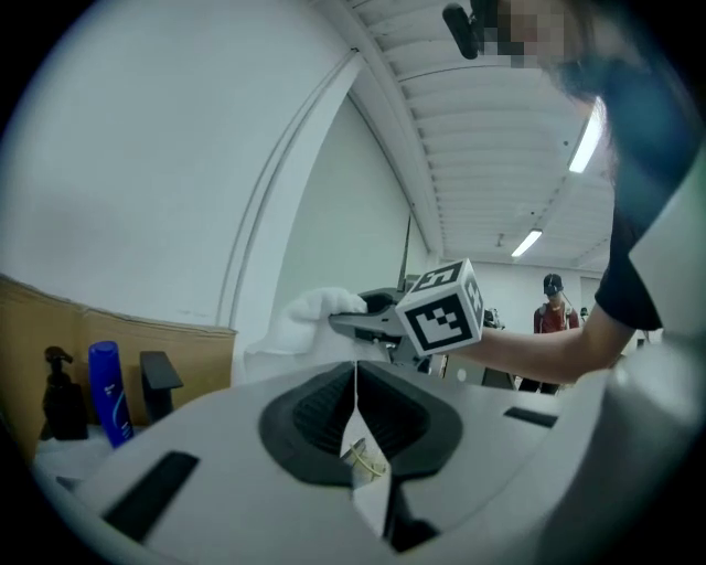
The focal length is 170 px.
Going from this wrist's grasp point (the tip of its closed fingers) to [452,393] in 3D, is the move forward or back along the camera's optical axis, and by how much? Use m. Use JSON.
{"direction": "back", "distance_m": 0.049}

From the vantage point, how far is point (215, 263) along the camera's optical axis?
11.44 inches

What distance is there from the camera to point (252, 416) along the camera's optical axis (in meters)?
0.045

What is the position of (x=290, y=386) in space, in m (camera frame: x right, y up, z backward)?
(-0.031, -0.053, -0.071)

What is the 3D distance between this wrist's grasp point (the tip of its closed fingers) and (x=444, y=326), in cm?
8.1

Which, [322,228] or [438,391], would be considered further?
[322,228]

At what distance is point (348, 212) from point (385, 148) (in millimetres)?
978

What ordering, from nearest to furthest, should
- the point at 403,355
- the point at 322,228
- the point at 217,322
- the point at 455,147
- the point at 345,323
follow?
the point at 403,355 → the point at 345,323 → the point at 217,322 → the point at 322,228 → the point at 455,147

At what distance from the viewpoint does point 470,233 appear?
9.769 ft

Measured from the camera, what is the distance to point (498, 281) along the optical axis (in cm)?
339.9

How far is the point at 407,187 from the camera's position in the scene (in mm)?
1868

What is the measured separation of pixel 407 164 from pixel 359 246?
4.011 feet

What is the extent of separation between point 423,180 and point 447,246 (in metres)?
2.593

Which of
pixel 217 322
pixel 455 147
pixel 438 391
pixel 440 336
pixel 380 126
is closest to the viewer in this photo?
pixel 438 391

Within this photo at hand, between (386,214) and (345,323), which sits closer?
(345,323)

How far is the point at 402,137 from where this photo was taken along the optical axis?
122.2 centimetres

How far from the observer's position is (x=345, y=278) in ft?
3.298

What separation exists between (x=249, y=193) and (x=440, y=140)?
2.021 m

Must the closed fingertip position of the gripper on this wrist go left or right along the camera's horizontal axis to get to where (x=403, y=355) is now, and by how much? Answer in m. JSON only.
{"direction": "right", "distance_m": 0.051}

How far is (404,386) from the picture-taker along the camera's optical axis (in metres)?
0.071

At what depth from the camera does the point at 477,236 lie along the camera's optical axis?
3.002 metres

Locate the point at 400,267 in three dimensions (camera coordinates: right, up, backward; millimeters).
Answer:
(569, 145, -1971)

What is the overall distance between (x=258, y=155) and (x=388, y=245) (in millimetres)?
1379

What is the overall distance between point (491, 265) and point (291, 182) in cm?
489.4

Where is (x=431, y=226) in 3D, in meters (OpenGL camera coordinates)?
(1.362, 0.926, -2.689)

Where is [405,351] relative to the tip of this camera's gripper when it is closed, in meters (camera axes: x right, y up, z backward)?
(0.053, -0.032, -0.074)

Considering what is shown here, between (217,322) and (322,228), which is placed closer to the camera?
(217,322)
